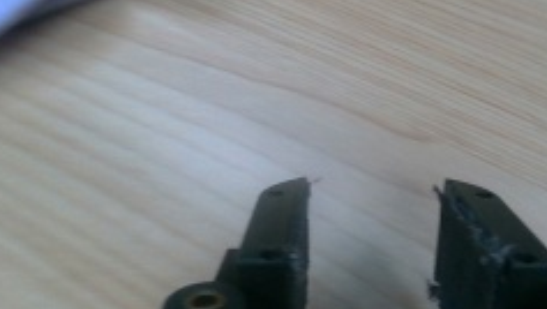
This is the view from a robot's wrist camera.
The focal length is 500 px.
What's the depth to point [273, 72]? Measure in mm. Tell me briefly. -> Point [273, 72] sits about 148 millimeters away.
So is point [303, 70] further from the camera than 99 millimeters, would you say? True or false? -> True.
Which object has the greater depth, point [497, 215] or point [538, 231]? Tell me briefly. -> Point [538, 231] lies farther out.
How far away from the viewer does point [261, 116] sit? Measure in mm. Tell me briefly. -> Its depth is about 141 millimeters.
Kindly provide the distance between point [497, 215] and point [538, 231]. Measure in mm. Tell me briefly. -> That's roughly 51 millimeters.
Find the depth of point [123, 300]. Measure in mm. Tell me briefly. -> 118 millimeters, roughly.
